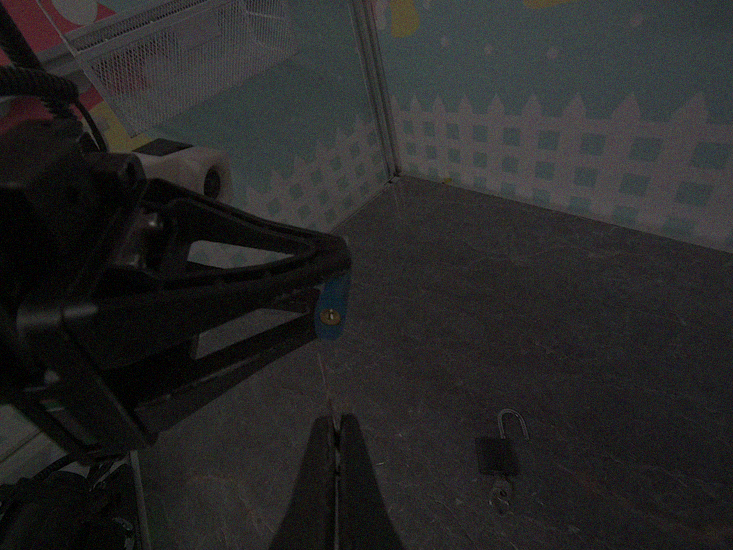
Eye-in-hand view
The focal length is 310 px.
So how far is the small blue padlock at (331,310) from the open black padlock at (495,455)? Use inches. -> 11.3 inches
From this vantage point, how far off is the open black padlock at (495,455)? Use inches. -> 12.5 inches
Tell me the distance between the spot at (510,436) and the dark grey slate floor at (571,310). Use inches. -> 6.9 inches
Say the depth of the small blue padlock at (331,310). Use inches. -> 4.4 inches
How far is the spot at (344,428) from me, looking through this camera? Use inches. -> 3.4 inches
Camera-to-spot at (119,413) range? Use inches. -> 3.4 inches
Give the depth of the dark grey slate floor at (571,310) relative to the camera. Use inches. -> 16.3 inches
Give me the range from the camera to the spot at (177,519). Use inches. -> 13.8 inches
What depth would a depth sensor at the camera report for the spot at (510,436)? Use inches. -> 13.2 inches
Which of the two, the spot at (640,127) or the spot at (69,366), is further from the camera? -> the spot at (640,127)
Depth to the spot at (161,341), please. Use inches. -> 3.1 inches
